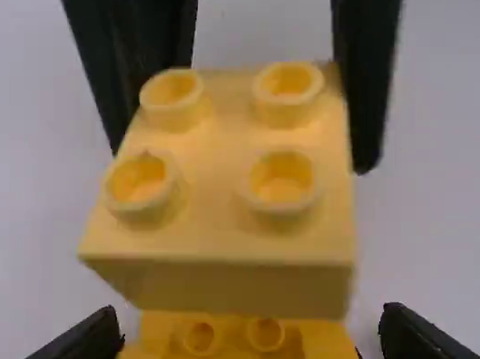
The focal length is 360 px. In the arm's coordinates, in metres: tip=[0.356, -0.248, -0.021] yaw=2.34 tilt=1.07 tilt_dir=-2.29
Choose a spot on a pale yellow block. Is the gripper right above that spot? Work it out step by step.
Pale yellow block: at (224, 174)
Spot straight below the gripper: (250, 324)
Offset right in the image ≈ 0.006 m (as if seen from straight overhead; perspective puts the point's pixel left of the landing spot)
Offset up in the image ≈ 0.003 m
Image right, in the arm's axes = (cos(yaw), sin(yaw)) = (cos(2.34), sin(2.34)) = (-0.696, 0.718)
Image up, in the arm's axes = (-sin(yaw), cos(yaw)) = (-0.718, -0.696)
Move = offset right × image right + offset up × image up = 0.006 × (-0.696, 0.718) + 0.003 × (-0.718, -0.696) = (-0.006, 0.002) m
Target = tip + move = (0.356, -0.248) + (-0.006, 0.002) = (0.350, -0.246) m
Length of the move = √((-0.006)² + 0.002²) = 0.006 m
Lined up (within 0.02 m)? 0.006 < 0.02, so yes
